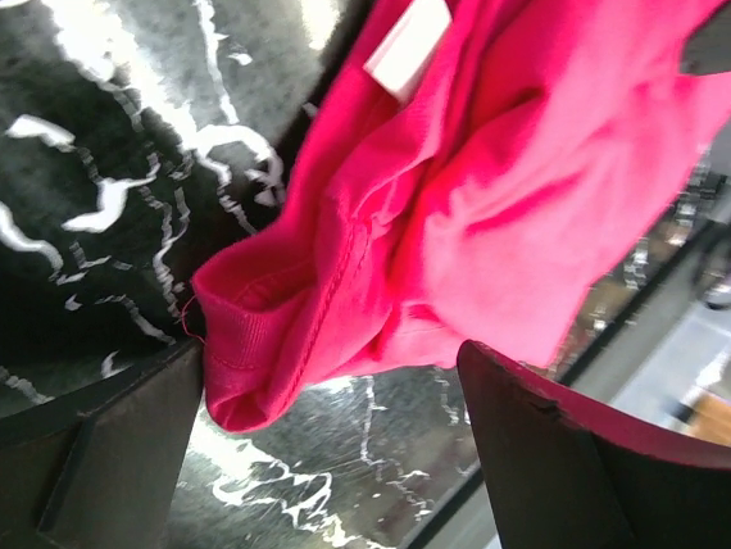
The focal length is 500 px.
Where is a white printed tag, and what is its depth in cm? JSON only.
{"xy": [398, 64], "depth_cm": 13.2}
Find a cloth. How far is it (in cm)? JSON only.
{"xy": [449, 218], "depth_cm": 15.7}
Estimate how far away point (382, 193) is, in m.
0.14
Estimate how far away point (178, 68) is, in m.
0.11
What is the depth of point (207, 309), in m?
0.13
